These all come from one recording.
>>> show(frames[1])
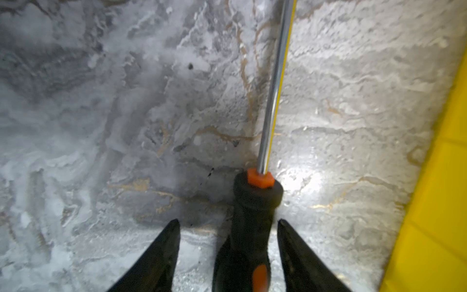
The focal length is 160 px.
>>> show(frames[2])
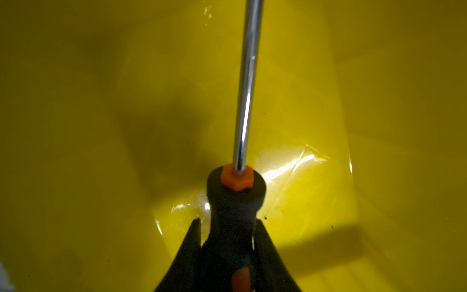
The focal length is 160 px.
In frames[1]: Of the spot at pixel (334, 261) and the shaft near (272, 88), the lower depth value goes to the shaft near (272, 88).
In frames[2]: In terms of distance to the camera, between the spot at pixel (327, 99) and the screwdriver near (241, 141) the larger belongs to the spot at pixel (327, 99).
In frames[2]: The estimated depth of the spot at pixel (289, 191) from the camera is 5.0 in.
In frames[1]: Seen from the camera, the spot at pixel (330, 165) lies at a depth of 3.6 in.
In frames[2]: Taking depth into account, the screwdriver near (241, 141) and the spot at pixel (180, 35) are 3.4 in apart.
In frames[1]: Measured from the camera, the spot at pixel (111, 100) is 3.4 in away.
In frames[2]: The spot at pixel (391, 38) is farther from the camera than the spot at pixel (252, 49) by 0.9 in.
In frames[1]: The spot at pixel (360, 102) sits 3.3 in from the camera.
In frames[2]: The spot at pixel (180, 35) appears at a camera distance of 4.2 in.
